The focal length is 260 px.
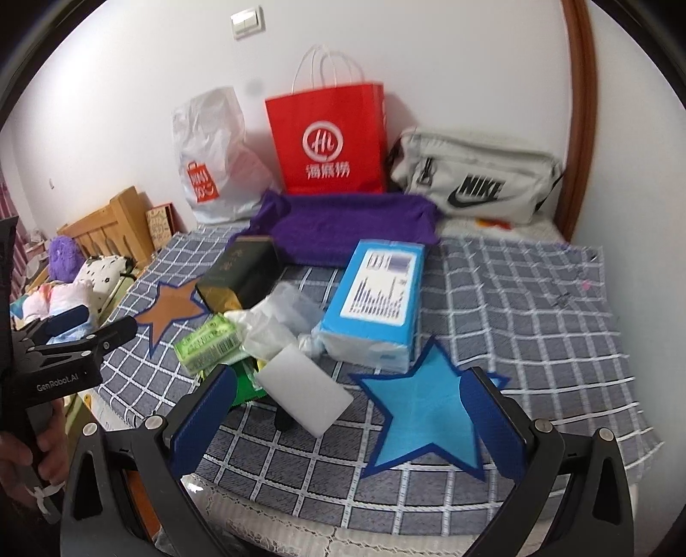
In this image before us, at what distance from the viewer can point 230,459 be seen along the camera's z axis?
20.7cm

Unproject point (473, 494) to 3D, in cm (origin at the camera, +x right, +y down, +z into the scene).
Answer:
(10.9, 17.7, 16.1)

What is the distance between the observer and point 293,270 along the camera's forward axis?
0.420 meters

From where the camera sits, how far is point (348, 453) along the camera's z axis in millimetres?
210

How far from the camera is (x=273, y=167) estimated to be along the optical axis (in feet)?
2.113

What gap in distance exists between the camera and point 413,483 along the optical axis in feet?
0.584

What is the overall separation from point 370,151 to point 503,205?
288mm

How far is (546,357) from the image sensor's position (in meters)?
0.245

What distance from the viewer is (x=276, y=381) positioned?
8.78 inches

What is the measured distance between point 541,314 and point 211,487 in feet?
1.459

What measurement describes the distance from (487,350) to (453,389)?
0.058 metres

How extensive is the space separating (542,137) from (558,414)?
61.4 cm

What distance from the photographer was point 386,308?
263mm

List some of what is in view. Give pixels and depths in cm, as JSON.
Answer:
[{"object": "checked cloth", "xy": [536, 300], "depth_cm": 30.9}]

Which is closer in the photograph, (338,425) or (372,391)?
(338,425)

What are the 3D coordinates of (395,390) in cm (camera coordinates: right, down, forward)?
(4.7, 10.0, 25.2)

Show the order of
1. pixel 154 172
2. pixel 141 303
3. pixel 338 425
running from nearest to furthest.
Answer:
pixel 338 425 < pixel 141 303 < pixel 154 172

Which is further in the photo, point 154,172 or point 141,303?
point 154,172
